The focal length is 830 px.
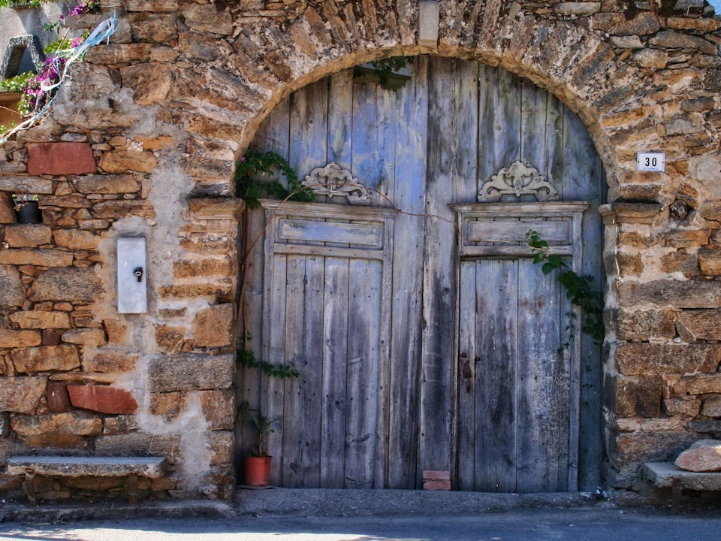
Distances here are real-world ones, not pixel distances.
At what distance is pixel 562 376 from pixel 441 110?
1746 millimetres

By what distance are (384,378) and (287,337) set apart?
621mm

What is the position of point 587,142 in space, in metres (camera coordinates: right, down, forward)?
(1.35, -0.76, 4.92)

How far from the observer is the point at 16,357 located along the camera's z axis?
14.6ft

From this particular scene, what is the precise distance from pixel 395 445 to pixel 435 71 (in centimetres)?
225

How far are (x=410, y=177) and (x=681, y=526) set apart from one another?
94.4 inches

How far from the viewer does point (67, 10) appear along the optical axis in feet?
24.6

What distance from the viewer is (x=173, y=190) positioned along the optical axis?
14.9 feet

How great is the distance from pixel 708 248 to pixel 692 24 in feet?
4.10

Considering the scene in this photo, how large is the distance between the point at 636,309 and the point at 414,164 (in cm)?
152

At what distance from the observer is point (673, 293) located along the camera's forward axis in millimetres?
4578

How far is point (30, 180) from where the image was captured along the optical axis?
4.50 meters

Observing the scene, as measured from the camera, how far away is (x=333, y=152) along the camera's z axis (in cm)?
491

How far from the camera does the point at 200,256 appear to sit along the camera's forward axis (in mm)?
4531

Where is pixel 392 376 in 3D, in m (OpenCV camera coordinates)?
(0.19, 0.63, 4.91)

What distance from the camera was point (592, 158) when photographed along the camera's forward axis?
4.92 m

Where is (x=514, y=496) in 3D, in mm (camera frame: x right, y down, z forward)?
(876, 1281, 4691)

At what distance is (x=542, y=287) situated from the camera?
489 cm
